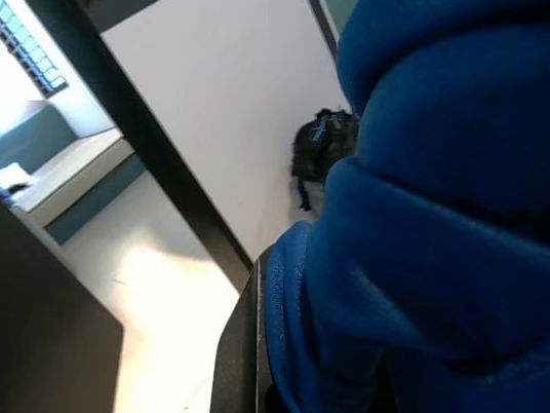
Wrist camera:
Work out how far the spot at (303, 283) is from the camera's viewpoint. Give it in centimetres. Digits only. 6.9
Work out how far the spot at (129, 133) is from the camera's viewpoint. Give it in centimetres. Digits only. 101.2
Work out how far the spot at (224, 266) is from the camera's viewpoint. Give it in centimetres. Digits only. 121.3
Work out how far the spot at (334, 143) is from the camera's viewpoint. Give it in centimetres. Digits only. 108.2
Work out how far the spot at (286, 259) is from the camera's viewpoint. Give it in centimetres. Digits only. 7.7
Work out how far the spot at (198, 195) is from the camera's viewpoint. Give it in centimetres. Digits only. 103.8
